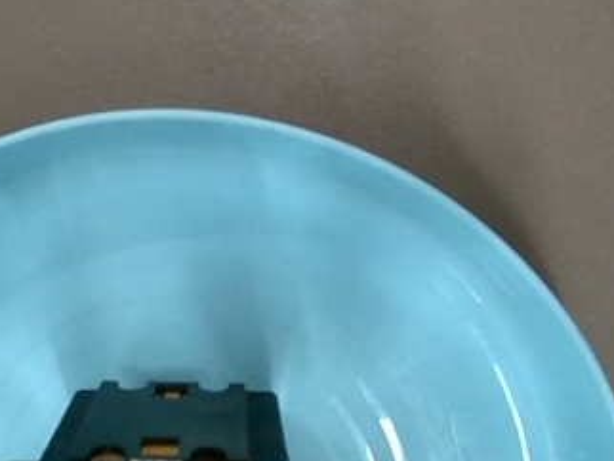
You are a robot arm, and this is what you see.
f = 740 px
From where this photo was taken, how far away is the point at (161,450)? about 5.2 inches
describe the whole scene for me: A shiny light blue plate or shallow bowl sits on a plain brown surface, partly cut off by the frame. A dark piece with notches and small orange-brown openings pokes in at the bottom edge, likely part of the gripper. Light reflects off the glossy blue surface, and there's a soft shadow beside the rim.
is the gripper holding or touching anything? nothing visibly held; can't tell if it's touching the dish
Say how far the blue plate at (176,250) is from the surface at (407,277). about 1.9 inches
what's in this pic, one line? A close view of a glossy light blue dish on a brown surface, with a dark notched part, probably the gripper, at the bottom edge.
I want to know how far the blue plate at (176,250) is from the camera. about 6.1 inches
